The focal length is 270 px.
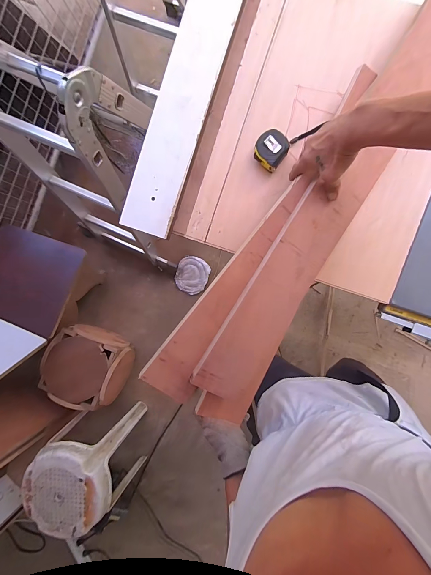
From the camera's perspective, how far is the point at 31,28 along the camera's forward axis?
98.2 cm

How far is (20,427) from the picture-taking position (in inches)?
45.62

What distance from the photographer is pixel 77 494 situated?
3.167ft

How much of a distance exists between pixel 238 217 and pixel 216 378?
1.091 feet

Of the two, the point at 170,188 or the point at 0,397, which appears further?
the point at 0,397

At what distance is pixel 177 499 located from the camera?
1.391 m

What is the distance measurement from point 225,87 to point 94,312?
1275 mm

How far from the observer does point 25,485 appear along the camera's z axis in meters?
0.987

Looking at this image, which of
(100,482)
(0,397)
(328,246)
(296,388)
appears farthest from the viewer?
(0,397)

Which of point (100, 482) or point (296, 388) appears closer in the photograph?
point (296, 388)

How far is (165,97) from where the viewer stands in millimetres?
557

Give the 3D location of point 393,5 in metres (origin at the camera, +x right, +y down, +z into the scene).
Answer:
(0.340, -0.538, 0.516)

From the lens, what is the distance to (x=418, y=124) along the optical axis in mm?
289

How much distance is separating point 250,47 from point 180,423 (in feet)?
4.793

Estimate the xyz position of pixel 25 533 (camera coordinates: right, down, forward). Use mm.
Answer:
(-1035, 1344, 1475)

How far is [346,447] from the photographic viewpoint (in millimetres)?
346

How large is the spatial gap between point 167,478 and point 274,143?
157.0cm

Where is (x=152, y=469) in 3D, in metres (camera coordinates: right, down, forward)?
(-0.322, 0.928, 1.376)

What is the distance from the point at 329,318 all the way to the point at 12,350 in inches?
57.60

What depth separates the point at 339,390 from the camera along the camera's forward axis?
58.5cm

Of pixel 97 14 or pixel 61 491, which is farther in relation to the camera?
pixel 97 14

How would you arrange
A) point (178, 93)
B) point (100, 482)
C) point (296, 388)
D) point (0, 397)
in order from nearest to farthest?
point (178, 93) → point (296, 388) → point (100, 482) → point (0, 397)

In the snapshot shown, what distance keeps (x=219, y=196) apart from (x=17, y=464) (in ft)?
4.732
